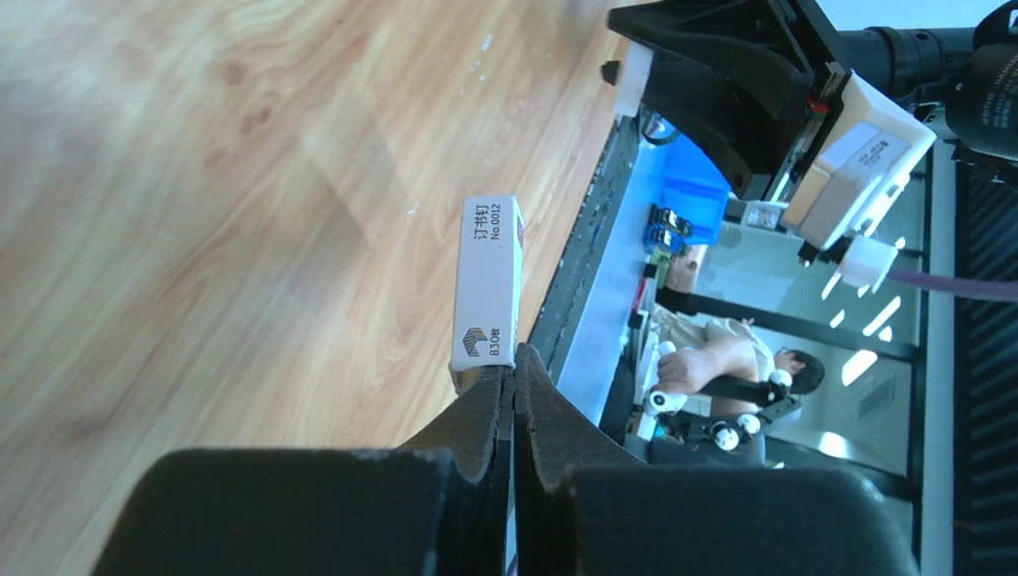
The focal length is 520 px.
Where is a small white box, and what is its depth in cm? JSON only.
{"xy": [489, 270], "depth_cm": 13.6}
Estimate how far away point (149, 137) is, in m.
0.098
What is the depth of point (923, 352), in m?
3.071
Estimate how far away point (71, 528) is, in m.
0.103
